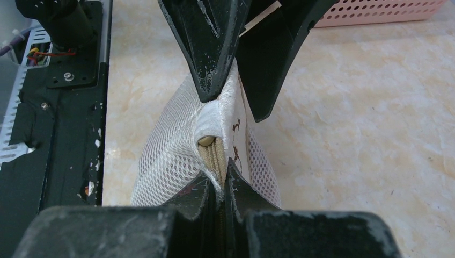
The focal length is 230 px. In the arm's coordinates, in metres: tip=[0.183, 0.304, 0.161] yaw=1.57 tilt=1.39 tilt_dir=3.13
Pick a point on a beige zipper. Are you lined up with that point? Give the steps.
Beige zipper: pixel (213, 156)
Where the gripper would land, going straight down: (221, 162)
Offset right in the picture ≈ -0.006 m
Offset up in the picture ≈ -0.010 m (measured parallel to the ground, though from here the point appears above the landing spot)
Picture right, in the arm's axes = (cos(yaw), sin(yaw)) = (cos(1.57), sin(1.57)) = (0.001, 1.000)
Picture up, in the arm's axes = (-sin(yaw), cos(yaw)) = (-1.000, 0.001)
Move = offset right × picture right + offset up × picture up = -0.006 × (0.001, 1.000) + (-0.010) × (-1.000, 0.001) = (0.010, -0.006) m
New position = tip + move = (0.183, 0.304) + (0.010, -0.006) = (0.193, 0.298) m
Distance to move = √(0.010² + (-0.006)²) = 0.012 m
Lined up (within 0.02 m)? 0.012 < 0.02, so yes
